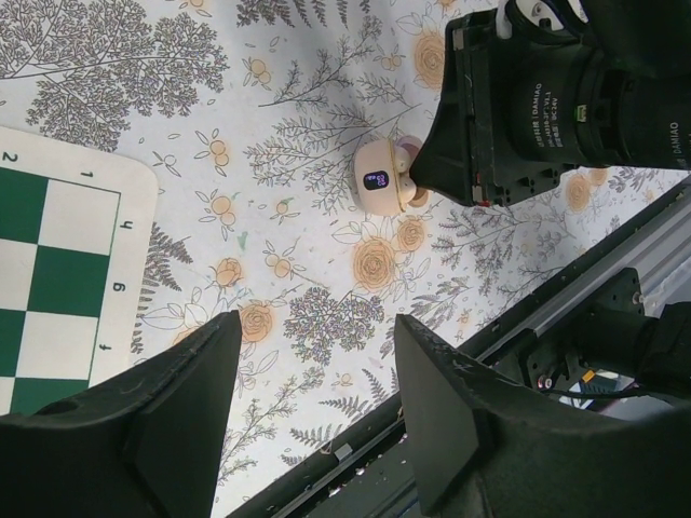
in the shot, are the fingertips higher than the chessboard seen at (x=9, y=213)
No.
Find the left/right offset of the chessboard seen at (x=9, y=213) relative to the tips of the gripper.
Left: 165 mm.
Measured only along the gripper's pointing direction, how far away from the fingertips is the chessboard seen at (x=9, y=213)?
97 mm.
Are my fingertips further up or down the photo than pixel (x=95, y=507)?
Up.
